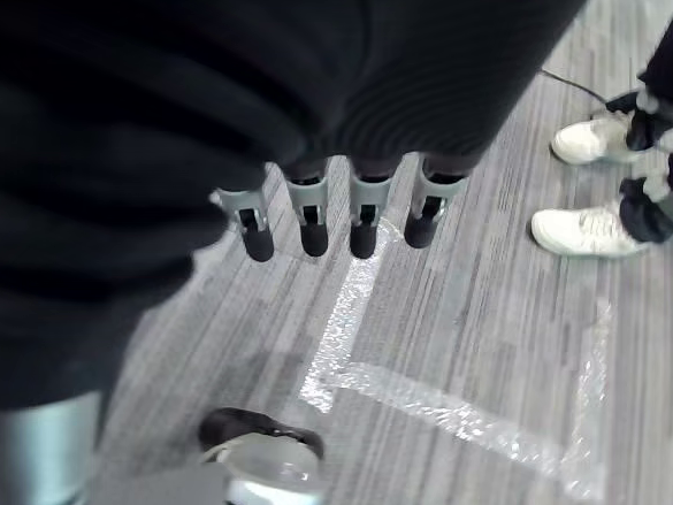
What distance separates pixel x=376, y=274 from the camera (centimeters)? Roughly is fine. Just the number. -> 65
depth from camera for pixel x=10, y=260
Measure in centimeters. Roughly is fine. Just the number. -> 8
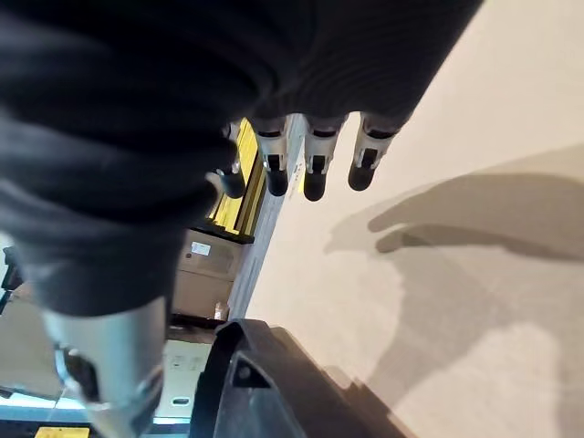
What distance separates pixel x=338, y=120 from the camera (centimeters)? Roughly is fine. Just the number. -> 11
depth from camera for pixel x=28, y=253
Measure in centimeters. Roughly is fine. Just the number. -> 8
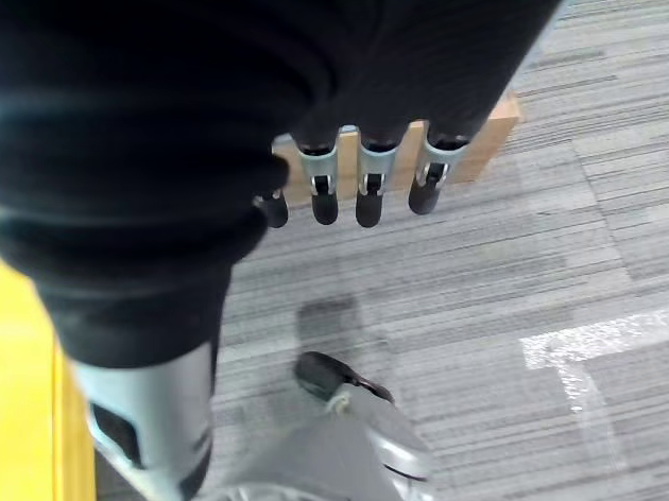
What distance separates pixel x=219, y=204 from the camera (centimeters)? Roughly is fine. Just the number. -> 7
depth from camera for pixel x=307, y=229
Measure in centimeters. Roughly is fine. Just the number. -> 66
